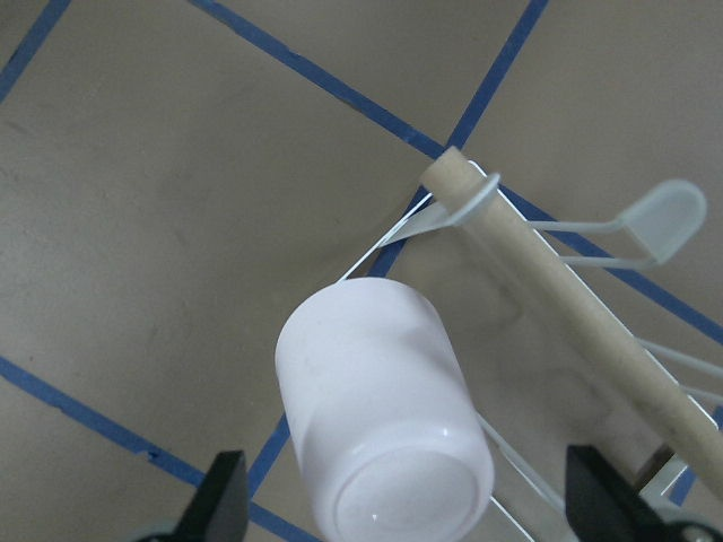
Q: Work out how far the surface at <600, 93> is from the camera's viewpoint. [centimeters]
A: 32.6 cm
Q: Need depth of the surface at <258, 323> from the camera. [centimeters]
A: 30.5 cm
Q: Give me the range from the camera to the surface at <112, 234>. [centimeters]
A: 29.9 cm
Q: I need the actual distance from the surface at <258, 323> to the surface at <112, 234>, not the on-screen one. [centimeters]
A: 9.7 cm
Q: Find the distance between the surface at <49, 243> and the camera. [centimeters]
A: 29.6 cm
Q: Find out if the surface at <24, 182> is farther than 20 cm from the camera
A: yes
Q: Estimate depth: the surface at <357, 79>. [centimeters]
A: 31.3 cm
